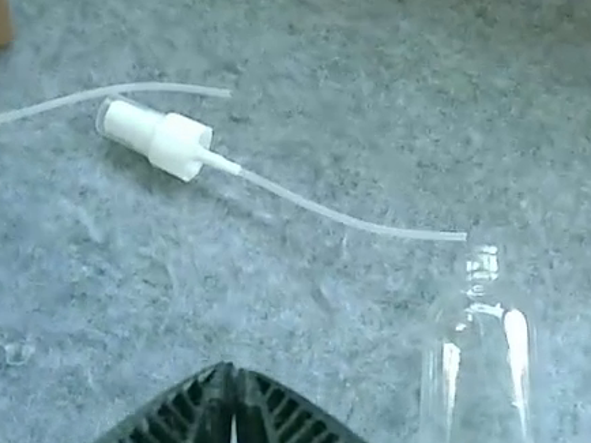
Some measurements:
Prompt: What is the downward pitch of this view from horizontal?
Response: 60°

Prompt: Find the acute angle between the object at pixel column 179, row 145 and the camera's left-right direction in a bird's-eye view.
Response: 16°

